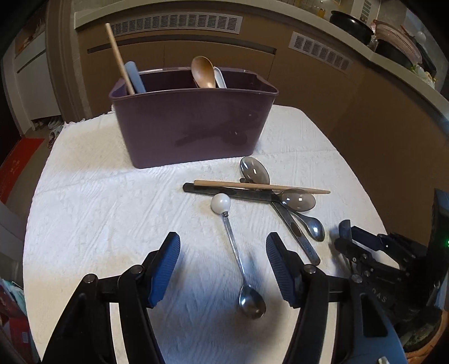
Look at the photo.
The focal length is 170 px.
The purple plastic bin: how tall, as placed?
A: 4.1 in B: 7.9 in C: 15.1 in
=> A
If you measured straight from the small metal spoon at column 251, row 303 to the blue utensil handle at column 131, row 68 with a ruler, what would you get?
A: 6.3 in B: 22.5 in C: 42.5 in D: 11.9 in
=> D
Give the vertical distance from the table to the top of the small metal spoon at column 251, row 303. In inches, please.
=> 0.7 in
